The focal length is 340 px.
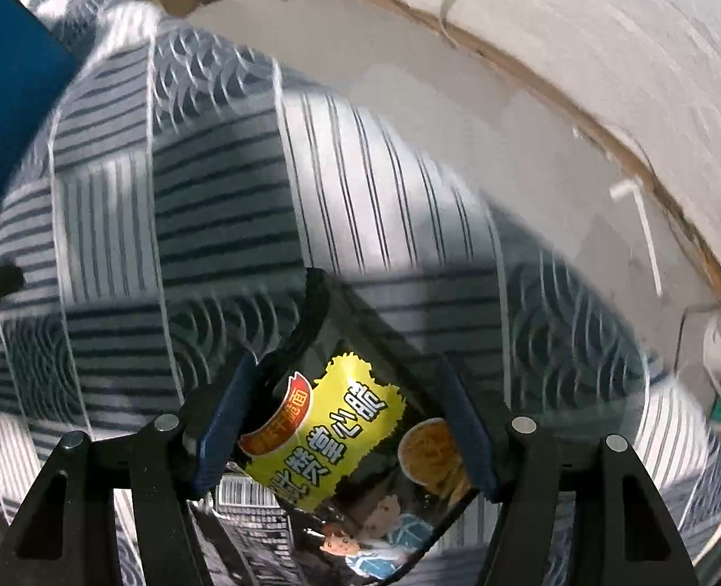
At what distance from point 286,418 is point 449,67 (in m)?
0.636

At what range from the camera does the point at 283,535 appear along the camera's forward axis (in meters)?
0.102

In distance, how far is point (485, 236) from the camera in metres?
0.118

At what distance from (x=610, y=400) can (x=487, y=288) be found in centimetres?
8.0

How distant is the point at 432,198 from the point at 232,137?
0.281 feet

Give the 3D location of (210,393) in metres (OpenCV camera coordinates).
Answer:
(-0.041, 0.028, 0.086)

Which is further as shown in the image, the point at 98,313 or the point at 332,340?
the point at 98,313

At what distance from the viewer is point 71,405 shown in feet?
0.455

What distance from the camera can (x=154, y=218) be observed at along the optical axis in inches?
5.34

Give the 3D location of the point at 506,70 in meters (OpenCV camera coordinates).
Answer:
(0.279, -0.406, 0.497)

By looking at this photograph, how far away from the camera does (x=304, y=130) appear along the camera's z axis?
122 millimetres

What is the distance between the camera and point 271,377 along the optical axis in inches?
4.10

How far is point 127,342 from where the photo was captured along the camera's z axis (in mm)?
140

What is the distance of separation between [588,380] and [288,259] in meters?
0.134

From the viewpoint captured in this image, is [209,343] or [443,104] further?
[443,104]

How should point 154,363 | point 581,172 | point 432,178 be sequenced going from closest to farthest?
point 432,178 → point 154,363 → point 581,172

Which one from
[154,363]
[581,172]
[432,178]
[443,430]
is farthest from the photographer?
[581,172]

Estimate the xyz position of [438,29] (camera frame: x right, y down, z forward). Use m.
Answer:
(0.157, -0.496, 0.500)

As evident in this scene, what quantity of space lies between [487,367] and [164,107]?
0.186m

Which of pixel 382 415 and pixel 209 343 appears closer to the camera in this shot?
pixel 382 415

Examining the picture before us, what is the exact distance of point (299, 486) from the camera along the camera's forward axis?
0.097 meters

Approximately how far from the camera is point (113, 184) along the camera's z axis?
5.27 inches

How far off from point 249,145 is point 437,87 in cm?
52.5
